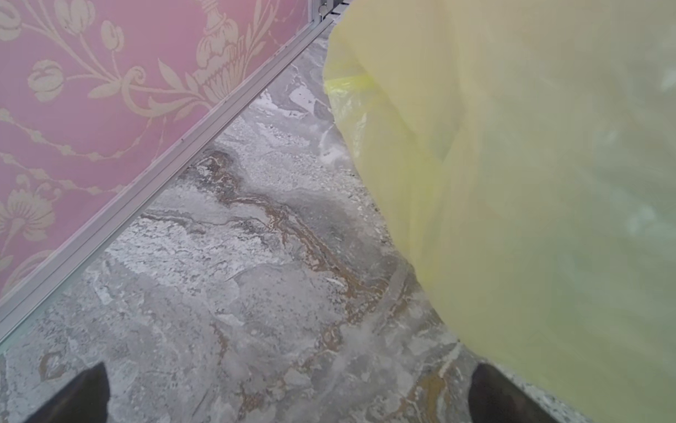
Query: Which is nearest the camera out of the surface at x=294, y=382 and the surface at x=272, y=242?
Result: The surface at x=294, y=382
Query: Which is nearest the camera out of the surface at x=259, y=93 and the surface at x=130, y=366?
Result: The surface at x=130, y=366
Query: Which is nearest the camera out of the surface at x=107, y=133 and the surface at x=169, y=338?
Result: The surface at x=169, y=338
